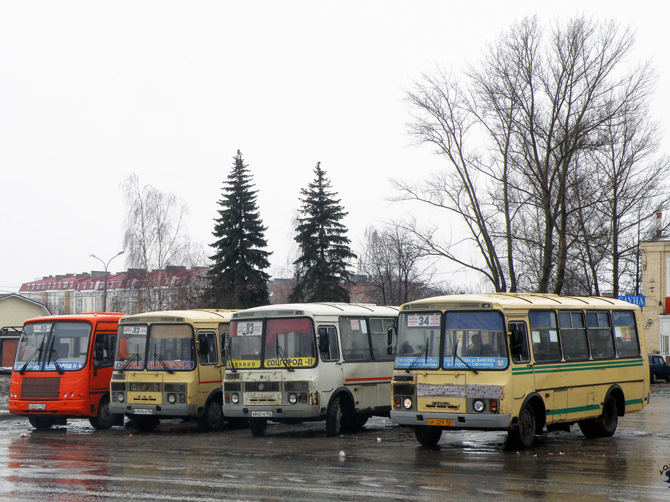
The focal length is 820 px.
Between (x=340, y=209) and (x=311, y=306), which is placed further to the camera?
(x=340, y=209)

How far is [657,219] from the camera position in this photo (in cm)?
4388

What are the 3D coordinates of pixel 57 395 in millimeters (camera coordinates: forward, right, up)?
(19017, -6454, -3351)

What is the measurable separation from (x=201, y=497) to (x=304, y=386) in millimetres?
6856

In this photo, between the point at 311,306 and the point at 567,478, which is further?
the point at 311,306

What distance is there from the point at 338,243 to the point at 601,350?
37886mm

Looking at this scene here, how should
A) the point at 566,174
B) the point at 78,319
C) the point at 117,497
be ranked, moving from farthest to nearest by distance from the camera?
the point at 566,174, the point at 78,319, the point at 117,497

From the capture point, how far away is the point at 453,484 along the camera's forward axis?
414 inches

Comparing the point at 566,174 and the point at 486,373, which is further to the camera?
the point at 566,174

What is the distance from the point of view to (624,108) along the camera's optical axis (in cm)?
3317

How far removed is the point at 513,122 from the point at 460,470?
2493cm

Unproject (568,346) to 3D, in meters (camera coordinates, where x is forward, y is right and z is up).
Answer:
(15.48, 4.38, -1.80)

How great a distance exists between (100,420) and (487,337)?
1036 cm

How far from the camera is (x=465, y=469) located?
12.0m

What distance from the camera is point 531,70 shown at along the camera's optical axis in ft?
113

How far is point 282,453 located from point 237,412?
2953 mm

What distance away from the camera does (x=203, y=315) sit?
19.2m

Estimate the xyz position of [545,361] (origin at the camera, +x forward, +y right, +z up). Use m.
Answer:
(14.64, 3.73, -1.96)

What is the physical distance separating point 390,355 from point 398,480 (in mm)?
8022

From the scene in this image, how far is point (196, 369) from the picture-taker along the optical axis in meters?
18.3

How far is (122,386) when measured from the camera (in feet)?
60.8

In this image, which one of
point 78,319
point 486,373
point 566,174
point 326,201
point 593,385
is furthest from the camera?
point 326,201

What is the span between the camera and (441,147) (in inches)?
1467
